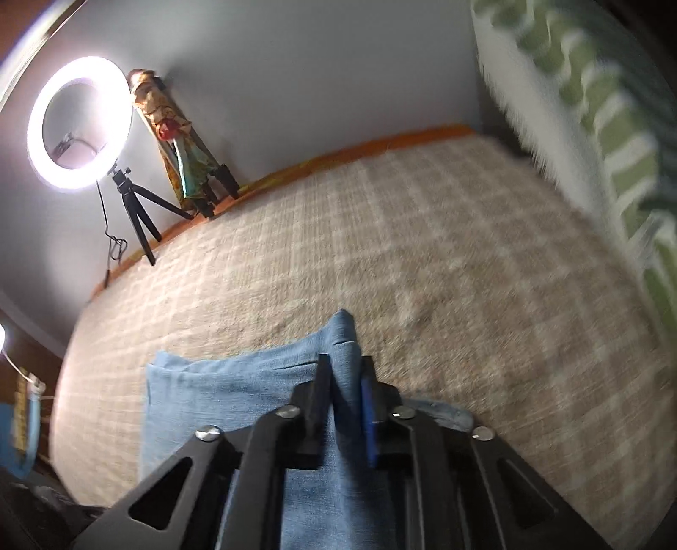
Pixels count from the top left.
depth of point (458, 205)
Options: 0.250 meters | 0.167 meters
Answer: 0.250 meters
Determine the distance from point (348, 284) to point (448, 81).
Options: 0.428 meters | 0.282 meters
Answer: 0.428 meters
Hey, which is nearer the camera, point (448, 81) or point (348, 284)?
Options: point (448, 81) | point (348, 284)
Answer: point (348, 284)
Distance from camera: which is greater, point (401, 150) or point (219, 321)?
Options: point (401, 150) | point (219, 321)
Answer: point (401, 150)
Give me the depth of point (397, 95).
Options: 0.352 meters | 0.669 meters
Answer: 0.352 meters
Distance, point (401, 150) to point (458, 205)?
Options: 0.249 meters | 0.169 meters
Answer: 0.169 meters
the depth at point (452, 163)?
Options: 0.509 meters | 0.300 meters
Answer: 0.300 meters
